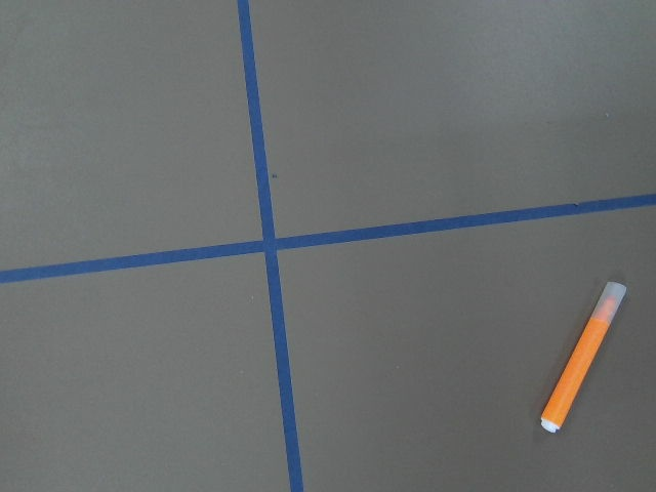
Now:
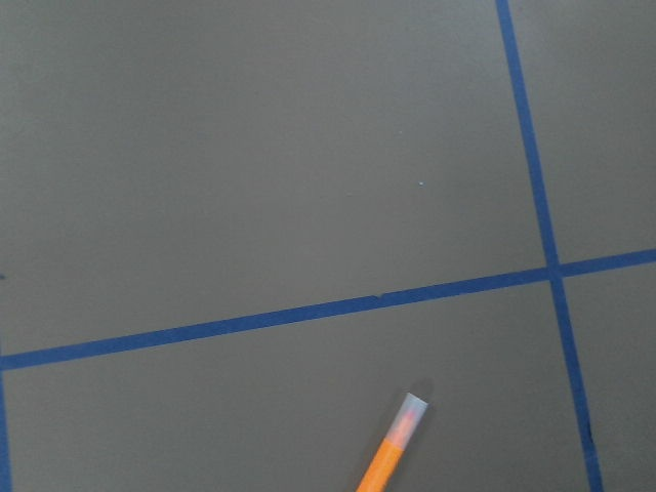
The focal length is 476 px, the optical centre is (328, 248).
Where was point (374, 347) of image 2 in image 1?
[575, 245]
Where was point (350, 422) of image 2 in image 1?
[557, 305]
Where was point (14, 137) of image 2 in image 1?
[283, 68]
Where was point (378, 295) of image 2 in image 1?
[577, 203]
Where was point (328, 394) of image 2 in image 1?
[539, 281]
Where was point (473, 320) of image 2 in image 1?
[654, 227]
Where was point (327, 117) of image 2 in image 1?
[530, 61]
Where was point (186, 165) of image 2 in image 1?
[419, 94]
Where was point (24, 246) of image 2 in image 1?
[292, 153]
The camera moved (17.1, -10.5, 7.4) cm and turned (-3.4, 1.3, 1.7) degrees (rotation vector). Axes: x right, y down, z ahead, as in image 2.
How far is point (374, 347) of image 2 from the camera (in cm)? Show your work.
In image 1: (575, 245)
Lens distortion: small
With the camera's turn undone = (575, 245) rotated by (3.4, -1.3, -1.7) degrees = (561, 210)
Shift in x = 561 - 374 = 187 px
Pixels from centre = 561 - 328 = 233 px
Depth = (focal length · move right - pixels from centre · move ahead) / shift = (476 · 17.1 - 233 · 7.4) / 187 = (8139.6 - 1724.2) / 187 = 6415.4 / 187 = 34.3 cm
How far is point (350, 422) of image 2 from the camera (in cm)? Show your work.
In image 1: (557, 305)
Lens distortion: small
With the camera's turn undone = (557, 305) rotated by (3.4, -1.3, -1.7) degrees = (544, 270)
Shift in x = 544 - 350 = 194 px
Pixels from centre = 544 - 328 = 216 px
Depth = (focal length · move right - pixels from centre · move ahead) / shift = (476 · 17.1 - 216 · 7.4) / 194 = (8139.6 - 1598.4) / 194 = 6541.2 / 194 = 33.7 cm
